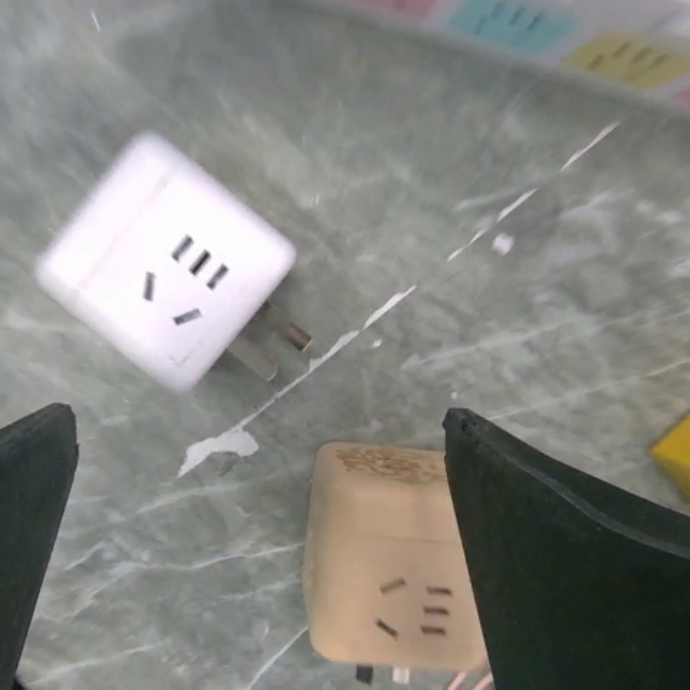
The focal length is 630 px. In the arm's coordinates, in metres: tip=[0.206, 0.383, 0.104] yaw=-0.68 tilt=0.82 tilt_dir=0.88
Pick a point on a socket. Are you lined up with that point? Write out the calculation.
Socket: pixel (535, 32)
Going straight down, the gripper lands at: (266, 380)
Gap right in the picture ~ 0.088 m
Gap up in the picture ~ 0.115 m
Picture right, in the arm's axes = (cos(yaw), sin(yaw)) = (cos(-0.68), sin(-0.68)) = (0.778, -0.629)
Picture up, in the arm's axes = (-sin(yaw), cos(yaw)) = (0.629, 0.778)
Move = gap right * picture right + gap up * picture up = 0.088 * (0.778, -0.629) + 0.115 * (0.629, 0.778) = (0.141, 0.034) m
Target = tip + move = (0.206, 0.383) + (0.141, 0.034) = (0.347, 0.417) m
Distance to move = sqrt(0.141**2 + 0.034**2) = 0.145 m
Lined up (within 0.02 m)? 0.145 >= 0.02, so no
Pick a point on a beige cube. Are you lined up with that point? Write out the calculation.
Beige cube: pixel (385, 574)
Going straight down, the gripper lands at: (266, 380)
Gap right in the picture ~ 0.036 m
Gap up in the picture ~ -0.053 m
Picture right, in the arm's axes = (cos(yaw), sin(yaw)) = (cos(-0.68), sin(-0.68)) = (0.778, -0.629)
Picture up, in the arm's axes = (-sin(yaw), cos(yaw)) = (0.629, 0.778)
Move = gap right * picture right + gap up * picture up = 0.036 * (0.778, -0.629) + (-0.053) * (0.629, 0.778) = (-0.005, -0.064) m
Target = tip + move = (0.206, 0.383) + (-0.005, -0.064) = (0.201, 0.319) m
Distance to move = sqrt((-0.005)**2 + (-0.064)**2) = 0.064 m
Lined up (within 0.02 m)? 0.064 >= 0.02, so no
